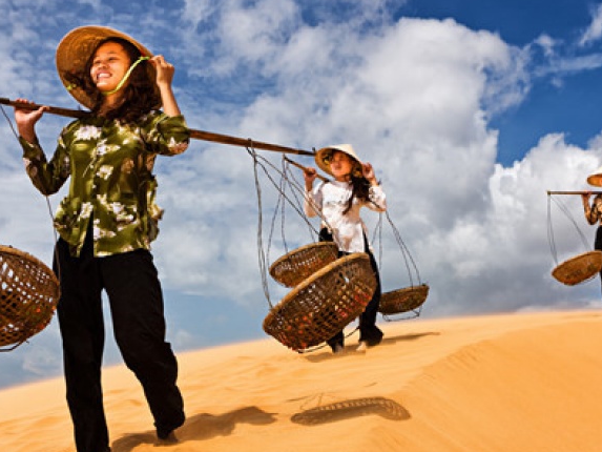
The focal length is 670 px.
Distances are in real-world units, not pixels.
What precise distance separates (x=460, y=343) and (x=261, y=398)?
2.17m

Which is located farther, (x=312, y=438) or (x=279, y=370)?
(x=279, y=370)

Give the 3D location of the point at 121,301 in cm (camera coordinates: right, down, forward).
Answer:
(-94, 39, 347)

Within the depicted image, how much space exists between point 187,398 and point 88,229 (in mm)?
2536

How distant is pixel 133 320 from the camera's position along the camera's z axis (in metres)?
3.46

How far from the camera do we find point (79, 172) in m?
3.61

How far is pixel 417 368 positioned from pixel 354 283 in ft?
5.28

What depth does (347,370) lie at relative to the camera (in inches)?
221

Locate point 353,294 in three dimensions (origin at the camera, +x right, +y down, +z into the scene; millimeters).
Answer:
(289, 384, 3758)

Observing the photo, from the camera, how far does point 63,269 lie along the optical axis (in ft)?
11.8

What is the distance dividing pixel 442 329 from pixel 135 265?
6.79 m

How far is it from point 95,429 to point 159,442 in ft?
1.40

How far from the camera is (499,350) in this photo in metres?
6.11

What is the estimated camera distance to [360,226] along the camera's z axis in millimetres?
6653

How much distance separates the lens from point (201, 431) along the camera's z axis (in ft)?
13.4

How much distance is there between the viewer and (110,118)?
3.76 metres

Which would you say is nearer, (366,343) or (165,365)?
(165,365)

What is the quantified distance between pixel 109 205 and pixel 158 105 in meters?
0.74

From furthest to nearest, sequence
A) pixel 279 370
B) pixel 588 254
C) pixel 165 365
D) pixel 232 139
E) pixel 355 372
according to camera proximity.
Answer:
pixel 588 254 → pixel 279 370 → pixel 355 372 → pixel 232 139 → pixel 165 365

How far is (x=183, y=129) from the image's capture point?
3.59m

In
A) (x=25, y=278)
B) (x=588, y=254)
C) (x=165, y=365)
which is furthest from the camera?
(x=588, y=254)

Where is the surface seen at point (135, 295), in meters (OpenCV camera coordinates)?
(-0.87, 0.37, 3.47)
